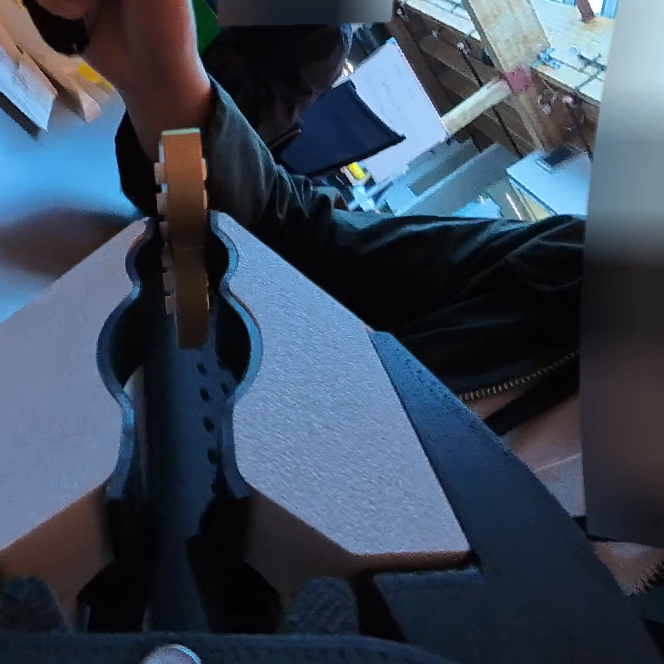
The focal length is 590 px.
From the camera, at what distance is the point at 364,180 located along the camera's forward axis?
4871 mm

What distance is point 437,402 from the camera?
0.090 meters

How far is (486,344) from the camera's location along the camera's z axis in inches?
17.48

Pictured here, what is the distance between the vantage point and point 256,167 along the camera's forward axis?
45.1cm

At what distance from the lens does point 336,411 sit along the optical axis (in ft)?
0.280

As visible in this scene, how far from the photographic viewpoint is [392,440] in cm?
8.3
